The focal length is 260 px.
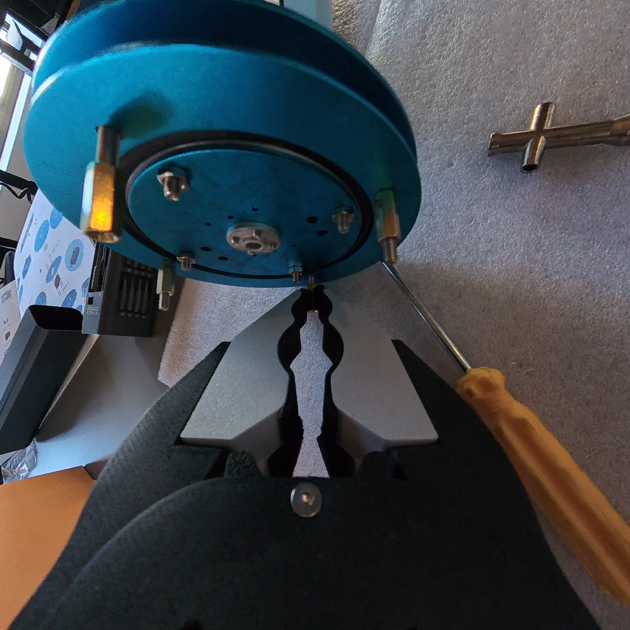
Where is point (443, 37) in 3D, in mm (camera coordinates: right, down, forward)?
(66, -143, 136)

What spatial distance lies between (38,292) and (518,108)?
0.520m

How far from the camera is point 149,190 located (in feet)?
0.241

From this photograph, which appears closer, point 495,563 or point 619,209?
point 495,563

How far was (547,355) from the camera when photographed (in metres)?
0.101

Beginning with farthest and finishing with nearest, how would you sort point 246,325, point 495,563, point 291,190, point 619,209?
point 246,325
point 619,209
point 291,190
point 495,563

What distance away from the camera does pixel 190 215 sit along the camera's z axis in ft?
0.275

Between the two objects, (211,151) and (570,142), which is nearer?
(211,151)

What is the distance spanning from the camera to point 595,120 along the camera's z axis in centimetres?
10.3

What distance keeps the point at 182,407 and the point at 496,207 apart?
0.468 feet

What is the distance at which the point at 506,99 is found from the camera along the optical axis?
0.119 metres

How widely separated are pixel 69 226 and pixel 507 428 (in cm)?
47.4

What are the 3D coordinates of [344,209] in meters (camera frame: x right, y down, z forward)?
(0.009, -0.032, 0.081)

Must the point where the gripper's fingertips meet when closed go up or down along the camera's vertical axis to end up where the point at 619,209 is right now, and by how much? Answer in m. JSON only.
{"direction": "up", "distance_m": 0.024}

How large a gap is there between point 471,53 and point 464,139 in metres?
0.044

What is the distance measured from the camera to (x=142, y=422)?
69mm

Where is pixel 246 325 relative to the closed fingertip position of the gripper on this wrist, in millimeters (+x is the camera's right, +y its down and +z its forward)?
(-46, 22, 25)

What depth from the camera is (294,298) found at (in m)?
0.122

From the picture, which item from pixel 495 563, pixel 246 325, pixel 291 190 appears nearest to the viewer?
pixel 495 563

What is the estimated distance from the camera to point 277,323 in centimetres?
10.5

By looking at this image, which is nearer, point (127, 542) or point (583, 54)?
point (127, 542)

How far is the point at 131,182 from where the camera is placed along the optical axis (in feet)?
0.235

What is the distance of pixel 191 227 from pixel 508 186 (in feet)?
0.428

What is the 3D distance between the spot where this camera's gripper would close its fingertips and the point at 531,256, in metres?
0.100

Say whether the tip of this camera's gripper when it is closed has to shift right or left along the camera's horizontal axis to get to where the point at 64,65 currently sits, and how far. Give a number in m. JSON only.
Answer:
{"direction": "left", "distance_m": 0.046}

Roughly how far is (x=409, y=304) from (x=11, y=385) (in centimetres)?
38.4

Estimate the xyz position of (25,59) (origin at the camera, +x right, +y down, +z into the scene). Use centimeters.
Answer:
(-105.4, -93.1, 96.3)
